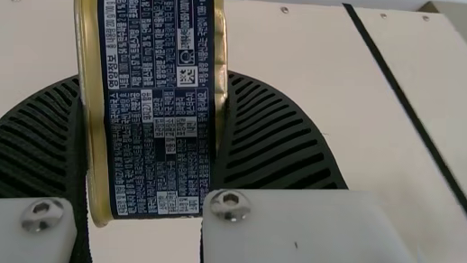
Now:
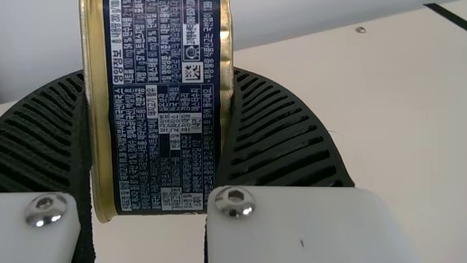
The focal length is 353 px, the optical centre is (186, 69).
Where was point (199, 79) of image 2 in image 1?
moved
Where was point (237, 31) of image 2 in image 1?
out of view
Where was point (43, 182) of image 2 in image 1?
on the gripper
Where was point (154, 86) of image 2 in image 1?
moved
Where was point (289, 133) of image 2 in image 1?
on the gripper
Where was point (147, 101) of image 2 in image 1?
moved
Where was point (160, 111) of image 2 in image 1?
moved
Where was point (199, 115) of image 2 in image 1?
moved
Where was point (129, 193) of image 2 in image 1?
moved
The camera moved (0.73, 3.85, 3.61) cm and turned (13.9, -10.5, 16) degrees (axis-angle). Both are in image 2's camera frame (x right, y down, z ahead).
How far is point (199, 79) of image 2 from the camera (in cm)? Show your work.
In image 1: it moved, so can't triangulate
Estimated depth ≈ 11.1 cm
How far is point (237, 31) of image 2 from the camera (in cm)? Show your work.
In image 1: out of view, so can't triangulate
Estimated depth ≈ 58.9 cm
